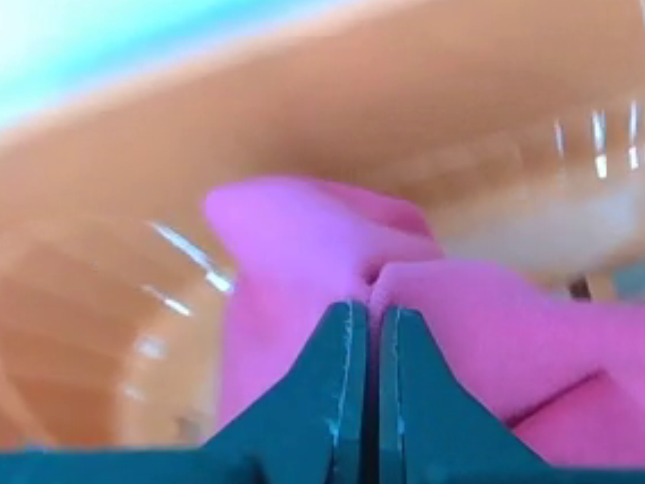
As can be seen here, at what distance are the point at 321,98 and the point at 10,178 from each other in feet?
0.32

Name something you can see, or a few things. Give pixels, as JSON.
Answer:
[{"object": "pink t-shirt", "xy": [616, 355]}]

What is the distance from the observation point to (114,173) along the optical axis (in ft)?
0.94

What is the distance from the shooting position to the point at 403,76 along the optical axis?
10.93 inches

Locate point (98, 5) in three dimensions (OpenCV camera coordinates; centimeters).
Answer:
(-6.2, -6.6, 25.3)

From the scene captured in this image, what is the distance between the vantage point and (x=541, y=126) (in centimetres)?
32.5

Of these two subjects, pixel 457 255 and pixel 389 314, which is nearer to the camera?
pixel 389 314

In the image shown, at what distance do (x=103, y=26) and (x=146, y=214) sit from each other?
0.235 feet

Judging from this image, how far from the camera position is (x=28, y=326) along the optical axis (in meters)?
0.31

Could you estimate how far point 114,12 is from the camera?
0.26m

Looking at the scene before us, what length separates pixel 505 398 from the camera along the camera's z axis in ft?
0.66

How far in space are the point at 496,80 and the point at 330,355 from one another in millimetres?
195

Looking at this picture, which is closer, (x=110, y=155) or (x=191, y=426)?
(x=110, y=155)

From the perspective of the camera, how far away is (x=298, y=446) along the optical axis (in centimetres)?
8.7

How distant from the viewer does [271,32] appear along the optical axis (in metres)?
0.25

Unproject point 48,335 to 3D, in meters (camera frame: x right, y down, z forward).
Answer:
(-0.094, 0.032, 0.317)

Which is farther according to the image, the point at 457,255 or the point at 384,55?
the point at 457,255
